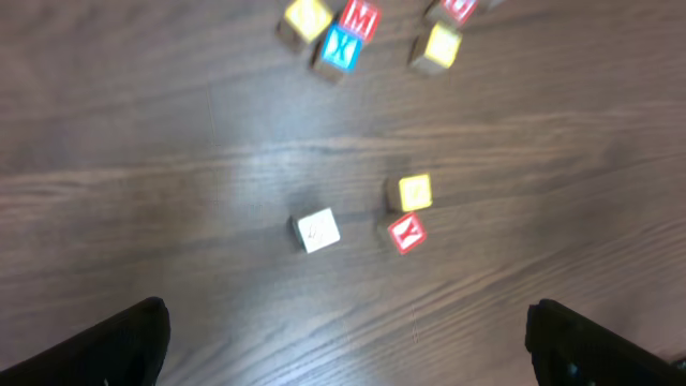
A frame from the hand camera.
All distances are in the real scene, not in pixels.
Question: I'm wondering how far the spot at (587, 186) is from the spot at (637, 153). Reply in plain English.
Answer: Just about 9.6 centimeters.

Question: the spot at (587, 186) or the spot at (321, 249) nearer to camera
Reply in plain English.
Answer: The spot at (321, 249) sits closer.

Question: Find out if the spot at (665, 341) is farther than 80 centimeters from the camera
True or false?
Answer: False

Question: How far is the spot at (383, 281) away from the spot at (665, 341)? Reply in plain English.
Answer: It comes to 45.5 centimeters.

